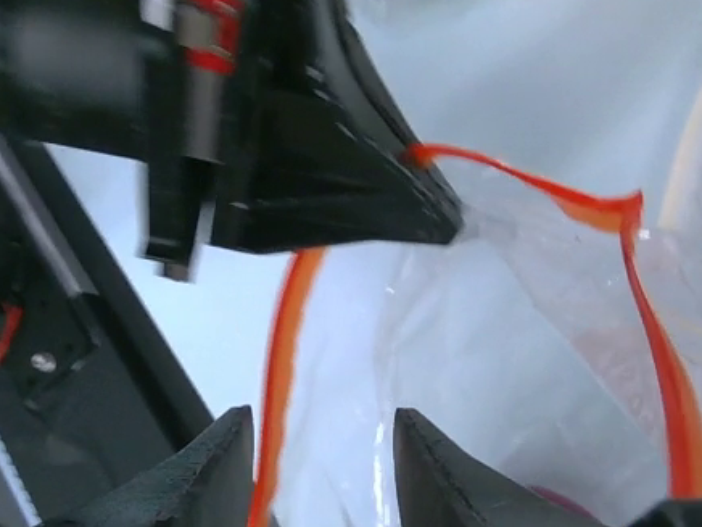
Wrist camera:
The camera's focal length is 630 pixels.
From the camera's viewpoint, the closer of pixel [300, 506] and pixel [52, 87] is pixel [52, 87].
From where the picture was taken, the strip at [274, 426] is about 38.3 cm away.
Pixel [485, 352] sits 36.0 cm from the camera.
